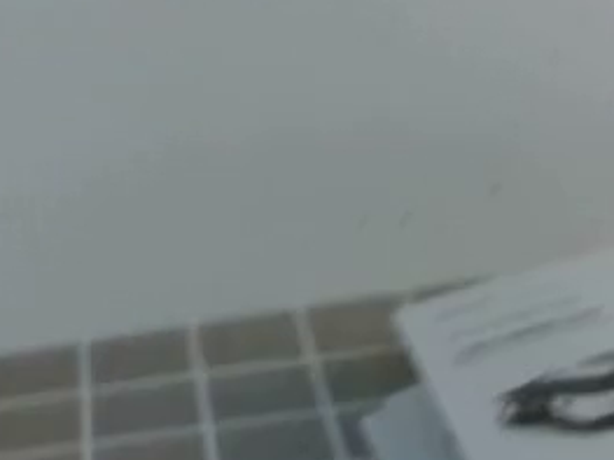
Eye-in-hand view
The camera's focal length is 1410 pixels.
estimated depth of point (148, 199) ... 22.9 in.
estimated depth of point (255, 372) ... 22.8 in.
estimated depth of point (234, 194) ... 23.2 in.
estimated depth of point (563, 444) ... 18.1 in.
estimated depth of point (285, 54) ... 21.9 in.
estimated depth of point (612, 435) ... 18.1 in.
